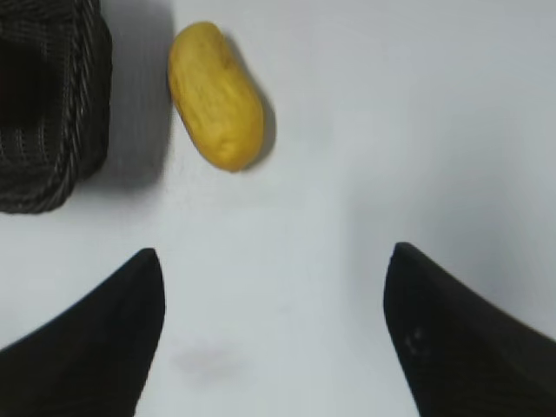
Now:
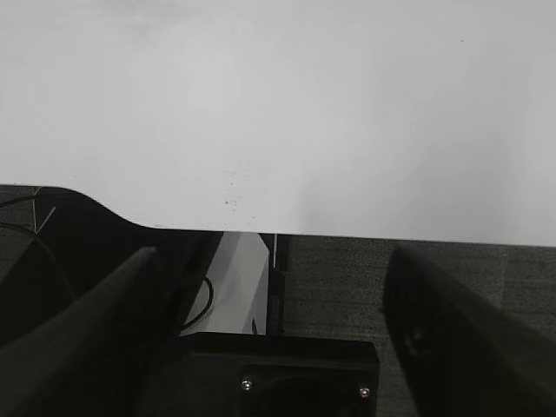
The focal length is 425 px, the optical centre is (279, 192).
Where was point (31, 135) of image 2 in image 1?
out of view
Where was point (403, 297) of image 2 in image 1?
on the gripper
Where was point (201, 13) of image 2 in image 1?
out of view
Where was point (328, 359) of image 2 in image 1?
out of view
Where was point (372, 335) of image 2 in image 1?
out of view
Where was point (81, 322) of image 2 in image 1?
on the gripper
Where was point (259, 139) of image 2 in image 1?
out of view
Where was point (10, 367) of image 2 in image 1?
on the gripper
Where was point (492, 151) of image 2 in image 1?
out of view
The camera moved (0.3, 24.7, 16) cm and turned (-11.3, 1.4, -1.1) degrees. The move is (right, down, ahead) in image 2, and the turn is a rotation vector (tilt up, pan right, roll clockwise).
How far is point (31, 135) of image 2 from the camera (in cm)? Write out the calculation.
Match in image 1: out of view, so can't triangulate
Estimated depth ≈ 26.1 cm
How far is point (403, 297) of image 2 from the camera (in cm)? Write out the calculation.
Match in image 1: it moves with the camera, so can't triangulate
Estimated depth ≈ 10.8 cm
